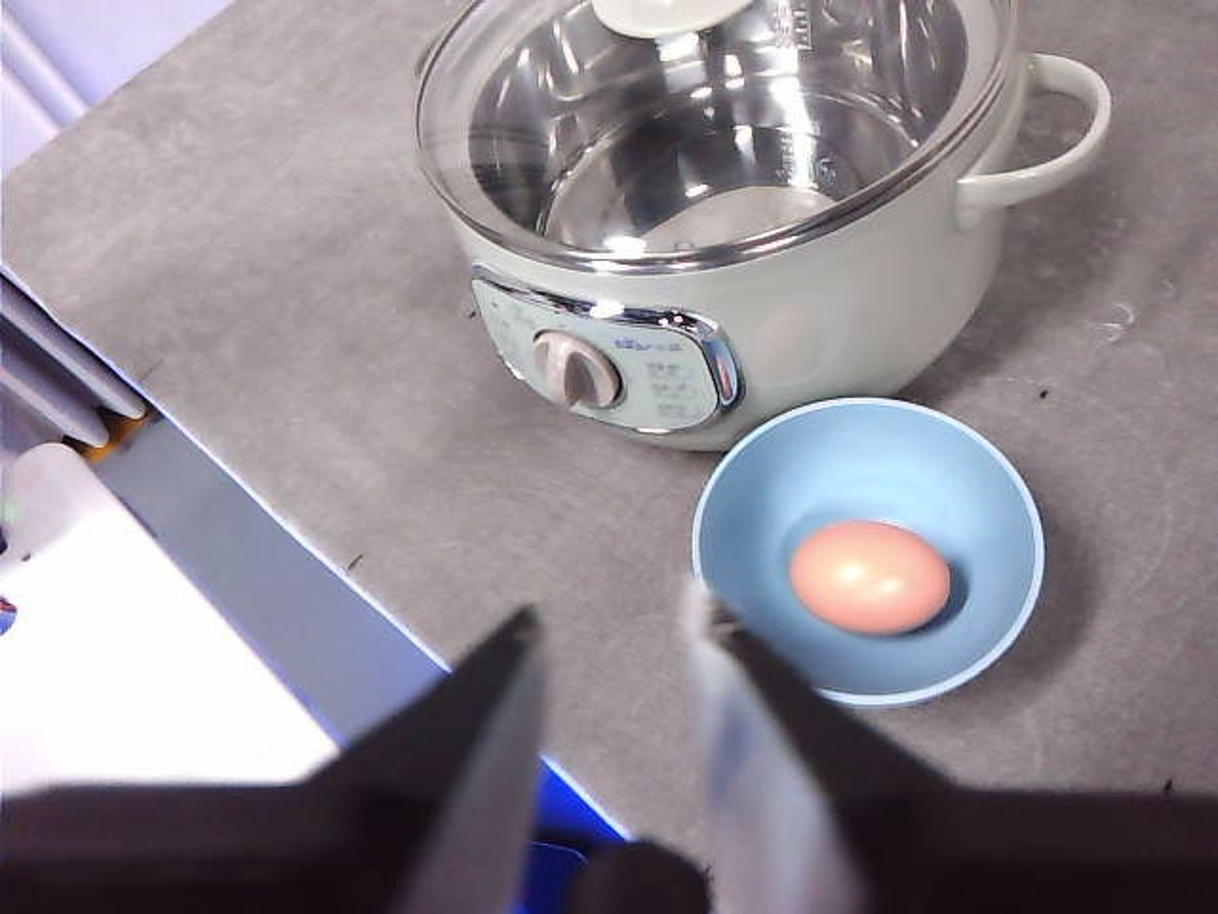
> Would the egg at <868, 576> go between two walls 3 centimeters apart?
nope
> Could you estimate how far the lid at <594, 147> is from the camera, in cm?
44.5 centimeters
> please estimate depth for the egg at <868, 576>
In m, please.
0.321 meters
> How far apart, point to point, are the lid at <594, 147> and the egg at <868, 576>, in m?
0.262 meters
